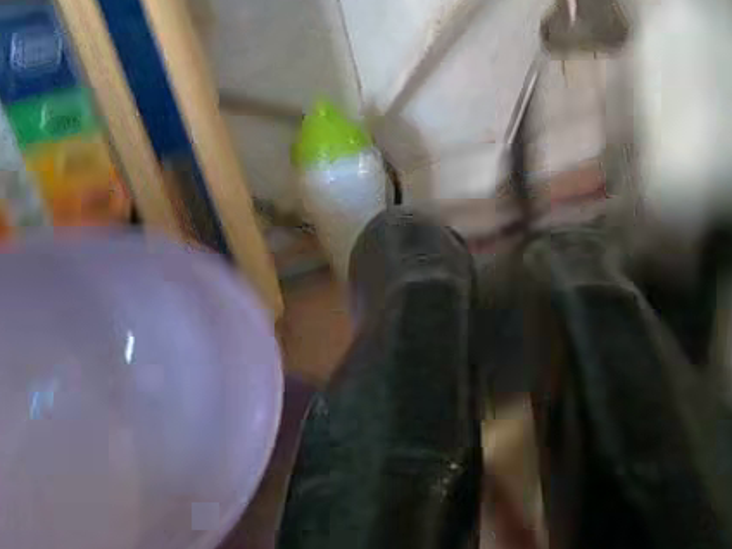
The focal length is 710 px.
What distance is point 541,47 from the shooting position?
20.00 inches

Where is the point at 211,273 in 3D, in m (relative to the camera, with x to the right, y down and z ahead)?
(-0.060, 0.000, 0.278)

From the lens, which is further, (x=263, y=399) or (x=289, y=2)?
(x=289, y=2)

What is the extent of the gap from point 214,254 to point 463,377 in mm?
288

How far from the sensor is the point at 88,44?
0.30m

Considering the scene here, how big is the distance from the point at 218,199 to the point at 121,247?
0.210ft

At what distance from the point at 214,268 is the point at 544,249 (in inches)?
7.88

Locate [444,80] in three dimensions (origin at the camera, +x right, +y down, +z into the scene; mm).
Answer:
(57, -143, 501)

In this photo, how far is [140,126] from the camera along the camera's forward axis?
312mm

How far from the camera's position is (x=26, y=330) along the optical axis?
276mm

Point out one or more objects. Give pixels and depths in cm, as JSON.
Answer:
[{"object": "bowl", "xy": [54, 442], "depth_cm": 27.1}]

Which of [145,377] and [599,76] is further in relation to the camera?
[599,76]

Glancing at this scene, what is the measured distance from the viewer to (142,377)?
288 millimetres

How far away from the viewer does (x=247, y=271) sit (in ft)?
1.15

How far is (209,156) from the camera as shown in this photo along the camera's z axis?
1.074 feet

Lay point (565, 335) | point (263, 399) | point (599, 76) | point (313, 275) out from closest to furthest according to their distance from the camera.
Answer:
point (565, 335)
point (263, 399)
point (313, 275)
point (599, 76)

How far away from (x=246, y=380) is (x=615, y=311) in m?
0.22

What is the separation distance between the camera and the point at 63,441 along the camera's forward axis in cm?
27.2
